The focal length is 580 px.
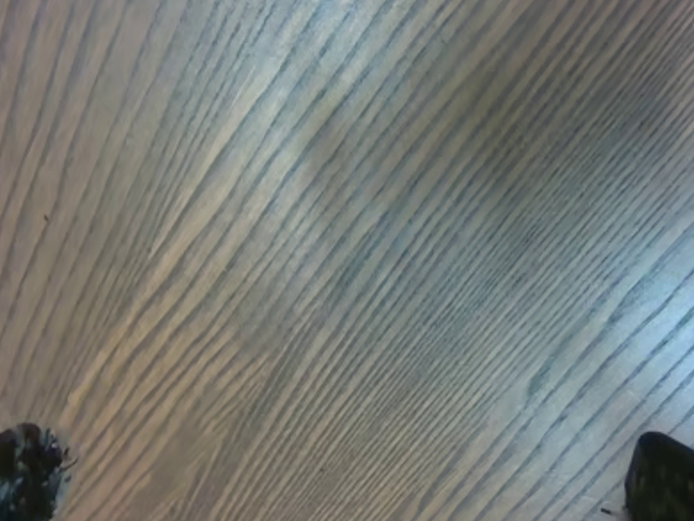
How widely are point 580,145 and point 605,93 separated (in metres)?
0.020

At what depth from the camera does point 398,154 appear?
0.747 feet

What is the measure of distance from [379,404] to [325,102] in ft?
0.448

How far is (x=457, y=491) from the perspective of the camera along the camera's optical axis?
279 mm

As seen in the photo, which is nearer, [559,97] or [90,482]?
[559,97]

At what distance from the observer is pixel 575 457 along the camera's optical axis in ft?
0.865

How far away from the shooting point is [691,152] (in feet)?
0.698

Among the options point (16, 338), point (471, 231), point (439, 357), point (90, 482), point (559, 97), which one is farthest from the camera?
point (90, 482)

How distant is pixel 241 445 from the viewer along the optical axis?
0.286 m

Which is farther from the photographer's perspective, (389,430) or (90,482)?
(90,482)

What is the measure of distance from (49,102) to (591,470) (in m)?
0.287

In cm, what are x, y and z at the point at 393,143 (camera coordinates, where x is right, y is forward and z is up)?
(1.8, 22.6, 4.6)

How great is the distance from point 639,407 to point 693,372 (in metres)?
0.027

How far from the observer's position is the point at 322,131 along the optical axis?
0.228 metres

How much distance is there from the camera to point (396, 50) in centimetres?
21.4

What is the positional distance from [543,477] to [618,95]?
172 millimetres

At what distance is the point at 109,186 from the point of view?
24.8 cm

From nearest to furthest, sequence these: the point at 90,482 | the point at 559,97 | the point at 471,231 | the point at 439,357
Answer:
the point at 559,97 → the point at 471,231 → the point at 439,357 → the point at 90,482

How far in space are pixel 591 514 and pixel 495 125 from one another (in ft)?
0.619

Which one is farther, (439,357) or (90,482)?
(90,482)

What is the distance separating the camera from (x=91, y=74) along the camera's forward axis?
0.762ft

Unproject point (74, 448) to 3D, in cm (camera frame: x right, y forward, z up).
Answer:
(-14.1, 30.1, -9.7)

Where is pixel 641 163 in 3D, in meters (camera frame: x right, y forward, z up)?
(0.111, 0.217, 0.037)
